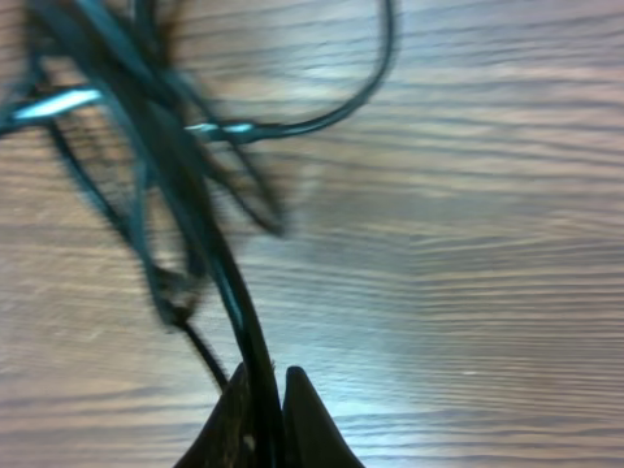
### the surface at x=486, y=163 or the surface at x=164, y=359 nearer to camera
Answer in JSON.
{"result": "surface at x=486, y=163"}

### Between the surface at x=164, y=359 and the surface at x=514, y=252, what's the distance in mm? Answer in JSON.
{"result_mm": 184}

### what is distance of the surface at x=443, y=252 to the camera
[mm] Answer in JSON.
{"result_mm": 200}

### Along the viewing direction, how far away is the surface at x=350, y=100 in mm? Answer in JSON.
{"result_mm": 186}

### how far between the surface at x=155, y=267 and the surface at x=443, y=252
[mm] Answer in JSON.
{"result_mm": 142}

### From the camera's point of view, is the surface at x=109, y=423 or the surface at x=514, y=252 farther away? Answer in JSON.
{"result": "surface at x=109, y=423"}

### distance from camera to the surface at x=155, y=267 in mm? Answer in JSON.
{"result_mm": 212}

